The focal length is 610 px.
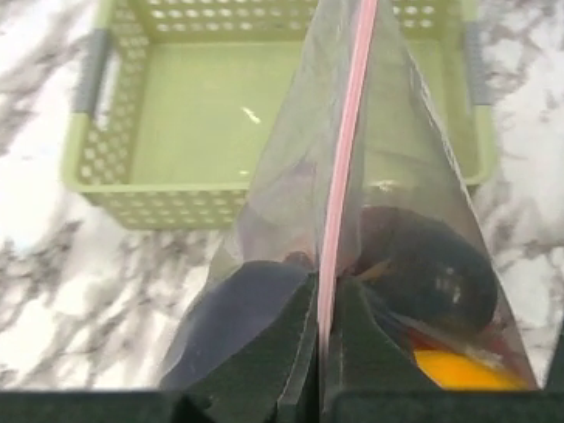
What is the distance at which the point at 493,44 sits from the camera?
550 mm

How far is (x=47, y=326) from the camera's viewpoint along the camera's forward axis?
0.472 metres

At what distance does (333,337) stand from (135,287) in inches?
15.60

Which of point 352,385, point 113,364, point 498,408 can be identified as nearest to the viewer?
point 498,408

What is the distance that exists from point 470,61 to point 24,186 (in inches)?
14.75

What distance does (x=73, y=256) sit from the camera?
49.6cm

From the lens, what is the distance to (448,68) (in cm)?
51.8

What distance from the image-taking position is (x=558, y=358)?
0.417m

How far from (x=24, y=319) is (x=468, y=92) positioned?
0.371 m

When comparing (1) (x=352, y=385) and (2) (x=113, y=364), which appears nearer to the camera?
(1) (x=352, y=385)

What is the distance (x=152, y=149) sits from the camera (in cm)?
53.1

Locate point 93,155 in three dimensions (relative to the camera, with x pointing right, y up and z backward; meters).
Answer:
(-0.135, 0.041, -0.461)

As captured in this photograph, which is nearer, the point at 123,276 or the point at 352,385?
the point at 352,385

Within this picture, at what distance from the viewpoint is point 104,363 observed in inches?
17.87

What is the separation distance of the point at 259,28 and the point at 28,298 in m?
0.297

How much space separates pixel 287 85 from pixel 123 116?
0.466 feet

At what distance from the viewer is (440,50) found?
1.784 ft

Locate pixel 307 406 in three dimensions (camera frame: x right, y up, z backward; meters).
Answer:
(0.003, -0.024, -0.074)

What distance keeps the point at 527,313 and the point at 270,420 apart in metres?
0.416

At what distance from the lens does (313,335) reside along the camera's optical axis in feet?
0.339

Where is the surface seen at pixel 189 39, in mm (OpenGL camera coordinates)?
(-84, 159, -576)

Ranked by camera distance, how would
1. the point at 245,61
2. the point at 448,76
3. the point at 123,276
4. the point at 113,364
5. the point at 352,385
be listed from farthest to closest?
the point at 245,61, the point at 448,76, the point at 123,276, the point at 113,364, the point at 352,385

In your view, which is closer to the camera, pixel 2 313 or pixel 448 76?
pixel 2 313
